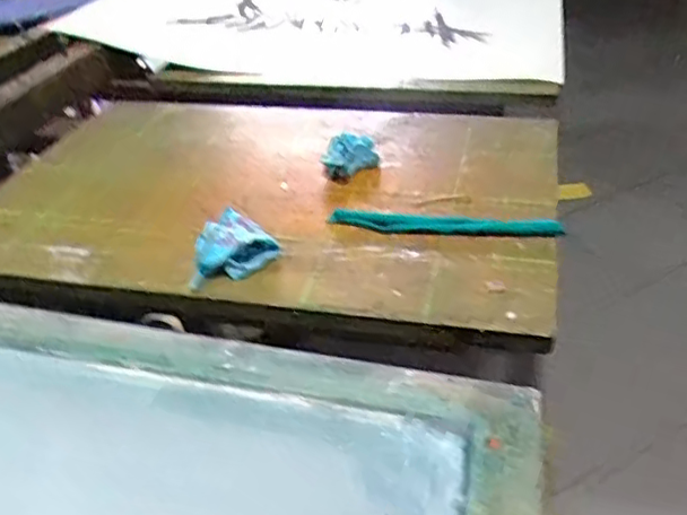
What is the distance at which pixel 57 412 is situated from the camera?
0.424 metres

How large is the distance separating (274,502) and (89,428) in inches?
5.07

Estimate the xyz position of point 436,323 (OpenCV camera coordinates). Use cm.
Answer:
(7.2, 5.1, 53.4)

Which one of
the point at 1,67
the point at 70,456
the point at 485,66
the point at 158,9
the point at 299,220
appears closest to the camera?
the point at 70,456

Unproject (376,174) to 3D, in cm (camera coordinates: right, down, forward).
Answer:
(3.5, -8.8, 73.7)

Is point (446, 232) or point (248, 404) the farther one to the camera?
point (446, 232)

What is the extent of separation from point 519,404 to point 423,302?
149 millimetres

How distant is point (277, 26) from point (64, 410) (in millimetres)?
981

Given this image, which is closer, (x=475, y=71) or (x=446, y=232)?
(x=446, y=232)

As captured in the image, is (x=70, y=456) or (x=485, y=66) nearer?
(x=70, y=456)

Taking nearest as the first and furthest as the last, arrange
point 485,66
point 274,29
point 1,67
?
point 1,67 < point 485,66 < point 274,29

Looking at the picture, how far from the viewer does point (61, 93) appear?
3.264ft

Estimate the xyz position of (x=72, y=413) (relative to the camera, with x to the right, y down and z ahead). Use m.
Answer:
(-0.166, 0.096, 0.424)

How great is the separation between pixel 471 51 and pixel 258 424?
34.49 inches

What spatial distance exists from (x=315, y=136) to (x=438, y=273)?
297 millimetres

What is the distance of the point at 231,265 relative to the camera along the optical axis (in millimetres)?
596

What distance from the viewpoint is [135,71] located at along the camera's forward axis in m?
1.065

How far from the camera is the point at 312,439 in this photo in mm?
396

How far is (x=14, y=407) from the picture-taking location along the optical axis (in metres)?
0.427

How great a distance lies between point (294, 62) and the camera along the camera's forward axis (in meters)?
1.326

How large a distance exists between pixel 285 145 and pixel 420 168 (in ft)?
0.539

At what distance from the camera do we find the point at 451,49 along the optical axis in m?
1.157

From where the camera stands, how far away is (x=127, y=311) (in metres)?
0.602
